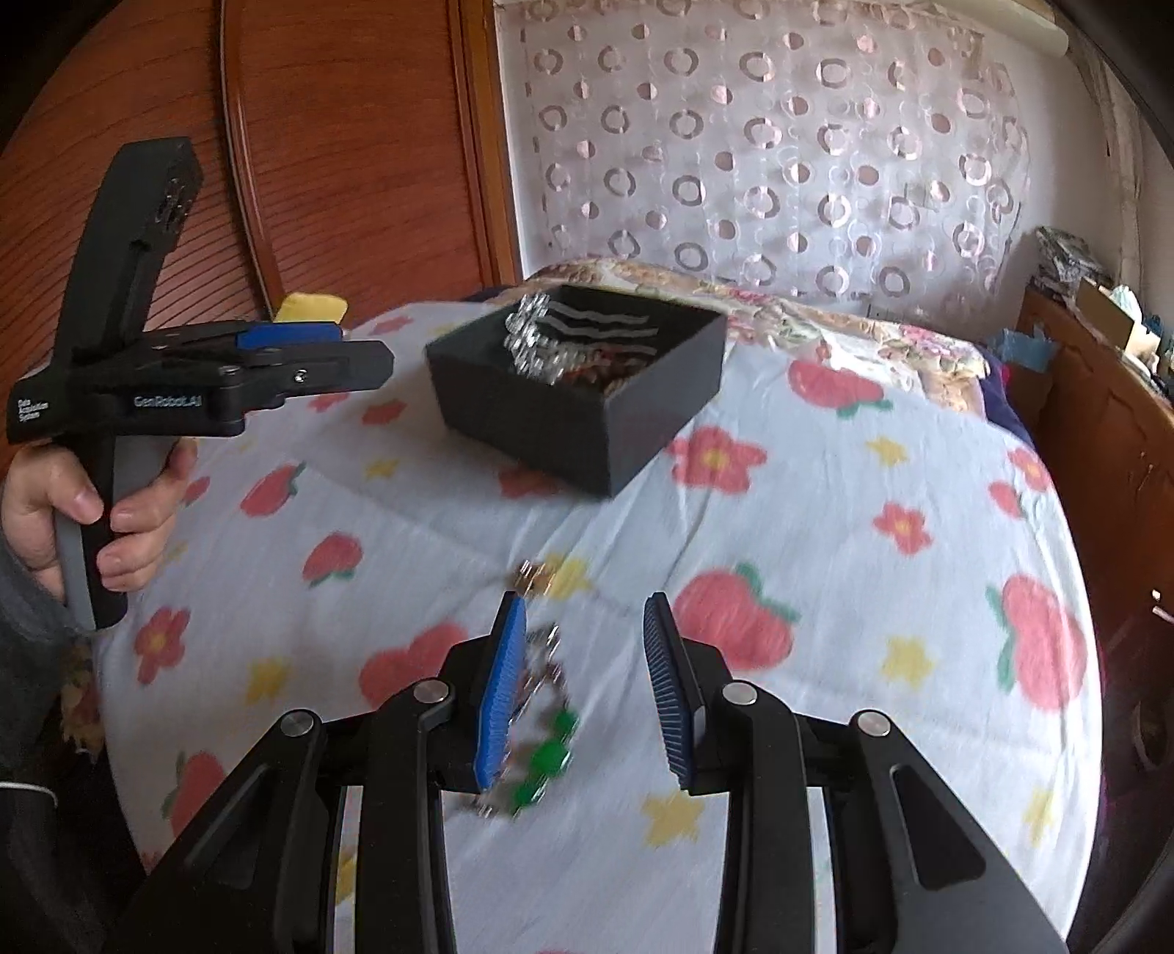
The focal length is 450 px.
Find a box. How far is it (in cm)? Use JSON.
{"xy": [588, 439], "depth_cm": 19.2}
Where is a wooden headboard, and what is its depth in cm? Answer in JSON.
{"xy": [389, 147], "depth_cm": 76.9}
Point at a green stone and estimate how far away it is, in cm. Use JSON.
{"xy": [552, 756], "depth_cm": 12.9}
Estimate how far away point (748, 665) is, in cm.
14.6
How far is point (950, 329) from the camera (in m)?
1.383
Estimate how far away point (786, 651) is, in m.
0.149
